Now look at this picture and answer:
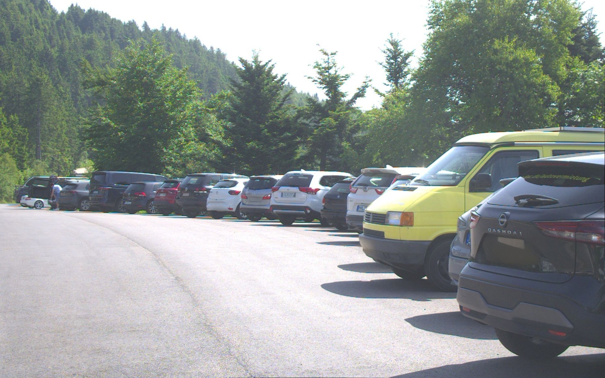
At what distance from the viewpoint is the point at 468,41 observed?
34192mm

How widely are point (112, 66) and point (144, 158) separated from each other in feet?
39.2

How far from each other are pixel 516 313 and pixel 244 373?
78.9 inches

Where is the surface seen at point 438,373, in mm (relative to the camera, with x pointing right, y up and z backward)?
(993, -1351, -7781)

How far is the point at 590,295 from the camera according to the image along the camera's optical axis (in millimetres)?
6497

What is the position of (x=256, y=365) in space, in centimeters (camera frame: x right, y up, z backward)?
(-34, -135, -814)

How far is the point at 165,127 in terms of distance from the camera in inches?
2361

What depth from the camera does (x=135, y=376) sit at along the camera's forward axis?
770 centimetres

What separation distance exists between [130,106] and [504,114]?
29522 millimetres

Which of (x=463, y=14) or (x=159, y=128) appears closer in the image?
(x=463, y=14)

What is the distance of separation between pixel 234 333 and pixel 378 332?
4.22 ft

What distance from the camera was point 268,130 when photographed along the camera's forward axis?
5279 centimetres

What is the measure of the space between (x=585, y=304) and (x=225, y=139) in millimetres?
46447

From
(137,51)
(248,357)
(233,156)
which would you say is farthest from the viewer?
(137,51)

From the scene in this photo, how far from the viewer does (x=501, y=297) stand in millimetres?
7452

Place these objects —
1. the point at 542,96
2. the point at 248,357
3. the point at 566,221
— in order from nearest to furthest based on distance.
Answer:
the point at 566,221, the point at 248,357, the point at 542,96

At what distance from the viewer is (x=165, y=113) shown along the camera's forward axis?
58.7 m

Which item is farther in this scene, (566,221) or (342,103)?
(342,103)

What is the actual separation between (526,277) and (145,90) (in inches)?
2176

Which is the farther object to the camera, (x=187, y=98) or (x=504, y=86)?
(x=187, y=98)

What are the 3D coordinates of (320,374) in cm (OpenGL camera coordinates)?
(15, -135, -772)

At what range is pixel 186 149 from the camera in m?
59.9

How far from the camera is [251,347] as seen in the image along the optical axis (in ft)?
29.0
